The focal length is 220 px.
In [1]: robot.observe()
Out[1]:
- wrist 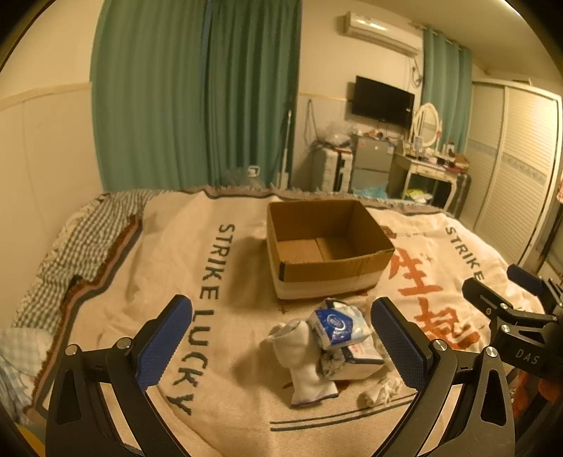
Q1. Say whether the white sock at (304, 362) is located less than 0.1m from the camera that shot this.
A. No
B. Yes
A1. A

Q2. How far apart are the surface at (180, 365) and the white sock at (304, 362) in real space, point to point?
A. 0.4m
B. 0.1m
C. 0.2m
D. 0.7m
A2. C

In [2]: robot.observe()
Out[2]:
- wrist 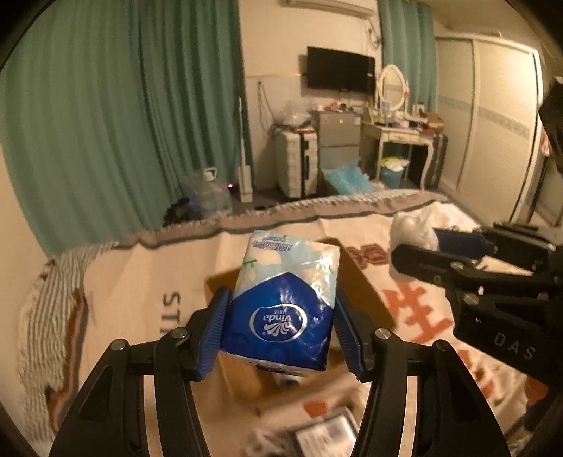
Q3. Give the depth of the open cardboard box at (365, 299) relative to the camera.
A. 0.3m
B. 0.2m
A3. A

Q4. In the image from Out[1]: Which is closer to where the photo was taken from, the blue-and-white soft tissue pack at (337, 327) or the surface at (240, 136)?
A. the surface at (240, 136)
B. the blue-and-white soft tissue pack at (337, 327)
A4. B

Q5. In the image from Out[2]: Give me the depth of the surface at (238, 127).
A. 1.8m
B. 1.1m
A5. A

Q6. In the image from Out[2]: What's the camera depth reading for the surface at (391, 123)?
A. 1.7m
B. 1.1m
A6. A

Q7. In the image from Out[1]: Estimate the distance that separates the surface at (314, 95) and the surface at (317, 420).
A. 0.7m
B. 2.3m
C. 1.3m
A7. B

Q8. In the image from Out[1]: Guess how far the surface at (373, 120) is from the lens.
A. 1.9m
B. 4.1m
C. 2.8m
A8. A

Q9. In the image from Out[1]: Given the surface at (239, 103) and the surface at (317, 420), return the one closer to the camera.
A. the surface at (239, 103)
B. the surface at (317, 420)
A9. B

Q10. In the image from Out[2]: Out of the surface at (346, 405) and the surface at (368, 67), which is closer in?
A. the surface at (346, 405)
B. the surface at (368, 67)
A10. A

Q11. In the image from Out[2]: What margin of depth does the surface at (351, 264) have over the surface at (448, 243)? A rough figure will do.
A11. 0.2m

